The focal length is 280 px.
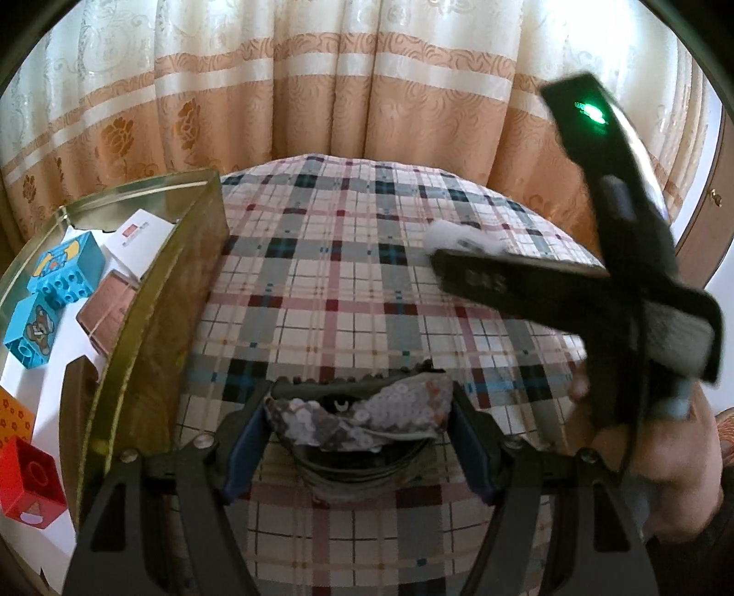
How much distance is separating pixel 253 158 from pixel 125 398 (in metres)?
0.39

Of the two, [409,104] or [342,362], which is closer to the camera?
[342,362]

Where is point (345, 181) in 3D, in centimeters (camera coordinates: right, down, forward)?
(-1.4, -13.7, 26.8)

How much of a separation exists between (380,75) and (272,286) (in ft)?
1.00

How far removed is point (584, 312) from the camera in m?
0.06

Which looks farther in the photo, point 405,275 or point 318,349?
point 405,275

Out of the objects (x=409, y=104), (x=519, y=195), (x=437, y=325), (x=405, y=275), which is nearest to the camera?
(x=437, y=325)

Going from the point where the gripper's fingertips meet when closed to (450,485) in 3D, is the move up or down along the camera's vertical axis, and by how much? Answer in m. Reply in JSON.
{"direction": "down", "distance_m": 0.043}

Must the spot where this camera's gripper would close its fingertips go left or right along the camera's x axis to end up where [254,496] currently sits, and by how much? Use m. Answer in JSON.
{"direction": "left", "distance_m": 0.044}

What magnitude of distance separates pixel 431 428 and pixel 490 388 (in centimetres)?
7.6

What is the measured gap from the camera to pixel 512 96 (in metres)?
0.28

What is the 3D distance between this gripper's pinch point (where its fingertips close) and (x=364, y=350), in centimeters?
2.4

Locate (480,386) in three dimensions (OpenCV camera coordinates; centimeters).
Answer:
(6.7, 4.0, 14.0)

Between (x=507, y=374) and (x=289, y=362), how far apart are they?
123 mm

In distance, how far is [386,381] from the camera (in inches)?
3.71

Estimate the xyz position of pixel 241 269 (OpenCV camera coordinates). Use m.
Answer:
(-0.080, -0.031, 0.180)

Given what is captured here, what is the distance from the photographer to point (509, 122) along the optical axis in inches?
12.16

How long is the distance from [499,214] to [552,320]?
0.23 metres

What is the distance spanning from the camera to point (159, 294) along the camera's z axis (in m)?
0.10

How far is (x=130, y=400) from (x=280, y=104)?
40.3 cm

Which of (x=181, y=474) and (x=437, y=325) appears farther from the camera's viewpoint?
(x=437, y=325)

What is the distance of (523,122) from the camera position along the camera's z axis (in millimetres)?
294

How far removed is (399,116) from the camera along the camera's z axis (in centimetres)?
29.8

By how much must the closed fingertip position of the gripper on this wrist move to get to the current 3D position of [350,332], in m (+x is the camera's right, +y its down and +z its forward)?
(-0.005, -0.025, 0.025)

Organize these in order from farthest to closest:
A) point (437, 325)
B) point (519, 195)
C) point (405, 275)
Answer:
point (519, 195) → point (405, 275) → point (437, 325)

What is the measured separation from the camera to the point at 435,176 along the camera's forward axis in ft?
0.98

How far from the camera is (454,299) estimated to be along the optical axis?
0.18 m
